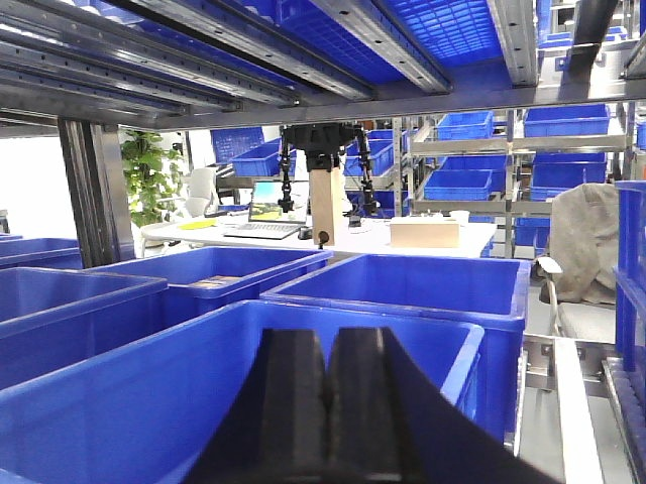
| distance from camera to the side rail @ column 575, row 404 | 69 centimetres |
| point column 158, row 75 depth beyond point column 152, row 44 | 20 centimetres |
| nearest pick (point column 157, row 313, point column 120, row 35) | point column 120, row 35 |
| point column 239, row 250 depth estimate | 118 centimetres |
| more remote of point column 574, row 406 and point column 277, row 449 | point column 574, row 406 |
